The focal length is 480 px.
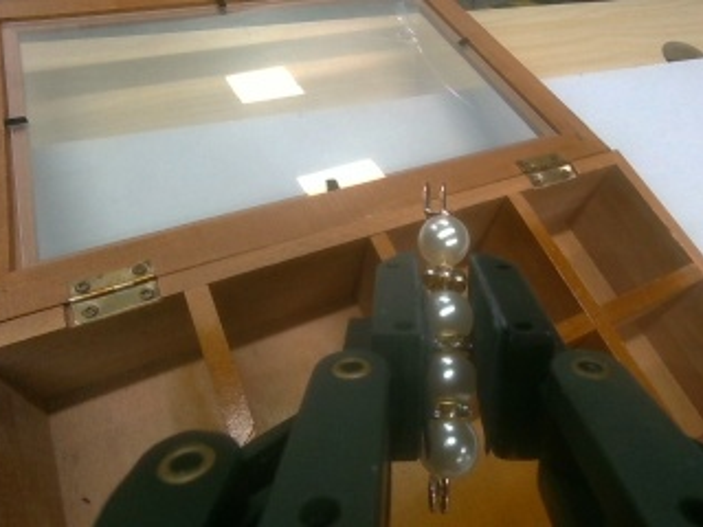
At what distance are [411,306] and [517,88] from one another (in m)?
0.203

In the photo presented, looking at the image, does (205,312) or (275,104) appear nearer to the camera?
(205,312)

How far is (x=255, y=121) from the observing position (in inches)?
10.12

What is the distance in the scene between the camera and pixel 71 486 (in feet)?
0.552

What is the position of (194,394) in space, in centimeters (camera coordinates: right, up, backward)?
(-5.9, -4.9, -18.6)

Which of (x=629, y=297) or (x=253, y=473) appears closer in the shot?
(x=253, y=473)

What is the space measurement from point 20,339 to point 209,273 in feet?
0.174

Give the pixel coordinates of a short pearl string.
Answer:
(444, 330)

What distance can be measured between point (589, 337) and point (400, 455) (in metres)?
0.117

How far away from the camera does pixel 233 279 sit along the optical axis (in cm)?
16.1

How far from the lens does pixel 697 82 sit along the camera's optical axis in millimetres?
334

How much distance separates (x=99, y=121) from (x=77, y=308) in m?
0.131

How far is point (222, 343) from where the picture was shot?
149 millimetres

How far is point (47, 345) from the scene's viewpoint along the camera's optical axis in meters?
0.150

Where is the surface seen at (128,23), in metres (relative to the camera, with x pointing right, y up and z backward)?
(-0.118, 0.128, -0.265)

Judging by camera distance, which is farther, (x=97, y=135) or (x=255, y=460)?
(x=97, y=135)

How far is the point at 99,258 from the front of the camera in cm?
16.0

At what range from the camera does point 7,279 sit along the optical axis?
0.154m
